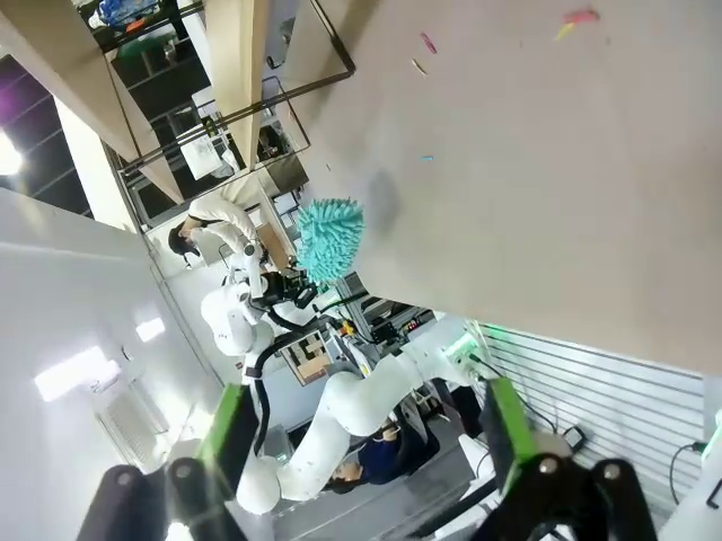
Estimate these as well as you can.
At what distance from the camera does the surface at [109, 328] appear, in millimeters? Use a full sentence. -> Along the camera's viewing axis, the surface at [109, 328] is 3255 millimeters out.
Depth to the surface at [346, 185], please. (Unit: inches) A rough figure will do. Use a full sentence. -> The surface at [346, 185] sits 33 inches from the camera.
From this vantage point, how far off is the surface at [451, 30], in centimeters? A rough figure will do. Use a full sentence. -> The camera is separated from the surface at [451, 30] by 33 centimeters.
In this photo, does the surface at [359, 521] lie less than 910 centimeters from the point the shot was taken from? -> yes
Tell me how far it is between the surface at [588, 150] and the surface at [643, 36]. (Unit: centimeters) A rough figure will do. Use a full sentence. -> The distance from the surface at [588, 150] to the surface at [643, 36] is 11 centimeters.
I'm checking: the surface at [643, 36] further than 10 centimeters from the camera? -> yes
